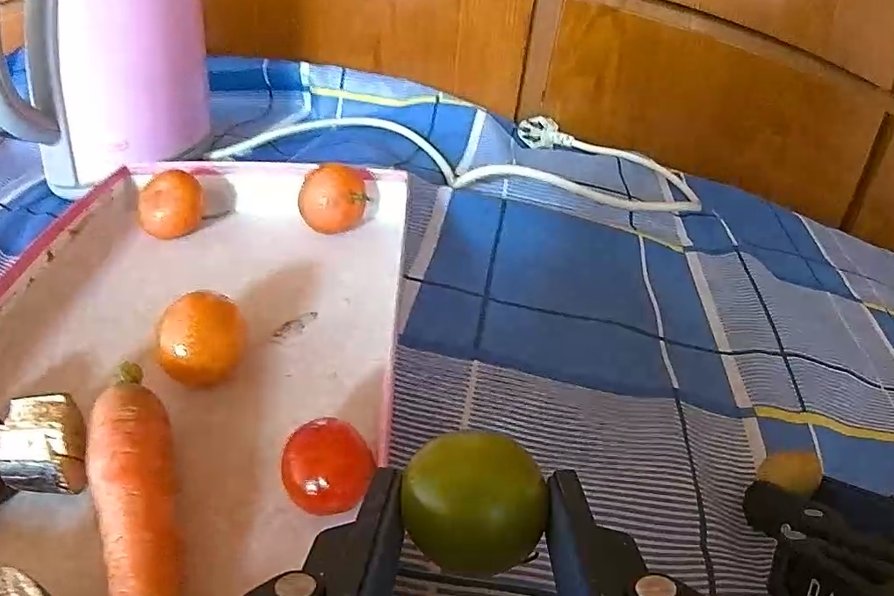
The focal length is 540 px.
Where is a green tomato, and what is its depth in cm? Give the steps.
Pixel: (474, 500)
Opposite edges: (401, 503), (547, 503)
Size in the image = 547 − 401 = 146 px
True size ≈ 3.1 cm
Distance = focal length × true size / size in the image = 540 × 3.1 / 146 = 11.5 cm
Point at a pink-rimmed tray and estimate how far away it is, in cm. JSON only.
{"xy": [74, 310], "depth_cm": 20.8}
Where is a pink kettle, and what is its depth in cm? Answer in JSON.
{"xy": [113, 20], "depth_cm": 23.9}
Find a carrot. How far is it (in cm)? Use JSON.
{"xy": [127, 437], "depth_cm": 13.4}
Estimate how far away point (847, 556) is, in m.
0.110
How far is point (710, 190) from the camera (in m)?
0.453
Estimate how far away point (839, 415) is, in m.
0.246
